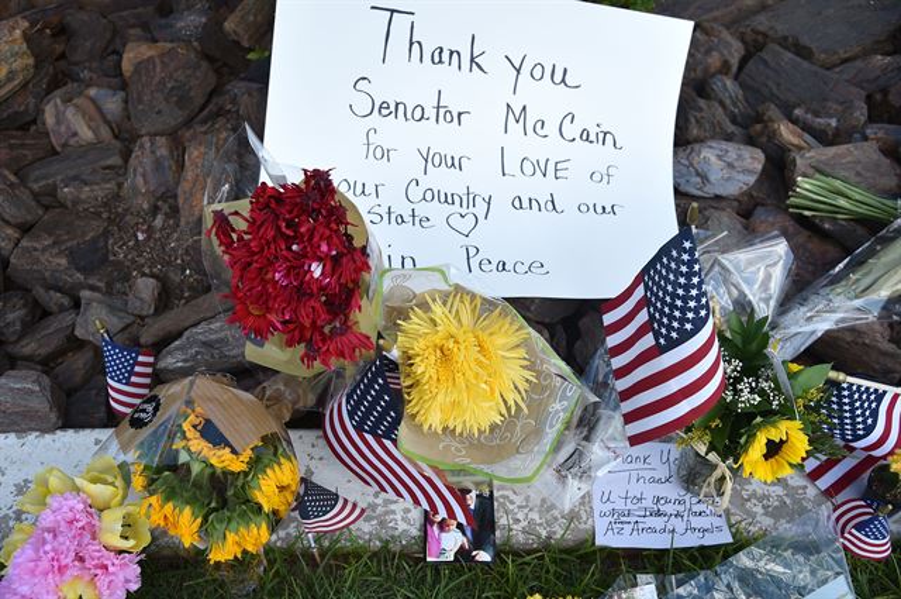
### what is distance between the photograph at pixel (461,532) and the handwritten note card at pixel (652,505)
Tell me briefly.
About 0.31 m.

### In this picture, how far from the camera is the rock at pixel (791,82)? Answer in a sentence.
Its depth is about 2.17 m.

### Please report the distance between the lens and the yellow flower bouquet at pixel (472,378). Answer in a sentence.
I'd say 1.39 m.

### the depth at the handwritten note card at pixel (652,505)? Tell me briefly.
1.82 m.

